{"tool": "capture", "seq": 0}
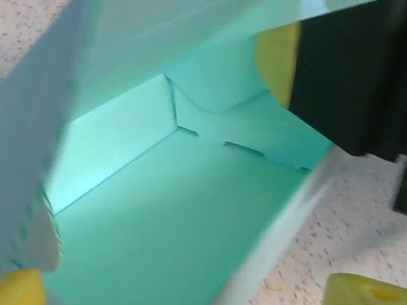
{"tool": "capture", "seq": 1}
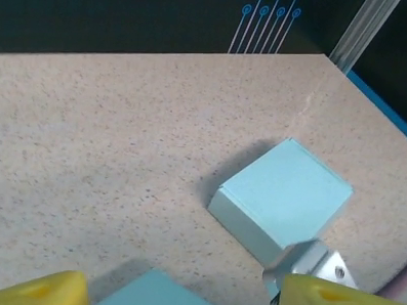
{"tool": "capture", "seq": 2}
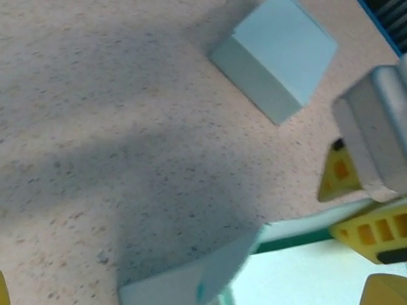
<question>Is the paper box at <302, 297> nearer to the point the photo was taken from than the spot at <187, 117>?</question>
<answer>Yes.</answer>
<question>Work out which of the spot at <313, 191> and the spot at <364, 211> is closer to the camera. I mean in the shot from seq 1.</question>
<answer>The spot at <313, 191>.</answer>
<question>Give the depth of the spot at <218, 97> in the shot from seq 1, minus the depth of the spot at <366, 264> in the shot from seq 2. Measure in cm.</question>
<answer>36.9 cm.</answer>
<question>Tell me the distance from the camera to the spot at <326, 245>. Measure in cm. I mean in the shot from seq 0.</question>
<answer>25.3 cm.</answer>
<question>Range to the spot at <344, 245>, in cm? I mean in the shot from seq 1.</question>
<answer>48.6 cm.</answer>
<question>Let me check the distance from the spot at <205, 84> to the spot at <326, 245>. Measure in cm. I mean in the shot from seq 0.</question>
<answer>12.6 cm.</answer>
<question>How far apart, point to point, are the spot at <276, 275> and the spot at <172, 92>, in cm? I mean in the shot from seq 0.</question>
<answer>11.8 cm.</answer>
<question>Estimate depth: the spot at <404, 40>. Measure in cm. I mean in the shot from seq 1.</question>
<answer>75.0 cm.</answer>
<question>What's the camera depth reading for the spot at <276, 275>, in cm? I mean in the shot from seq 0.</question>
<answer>22.4 cm.</answer>
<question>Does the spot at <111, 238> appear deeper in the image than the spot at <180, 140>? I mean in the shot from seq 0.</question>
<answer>No.</answer>
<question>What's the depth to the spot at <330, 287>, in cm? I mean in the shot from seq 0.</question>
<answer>9.2 cm.</answer>
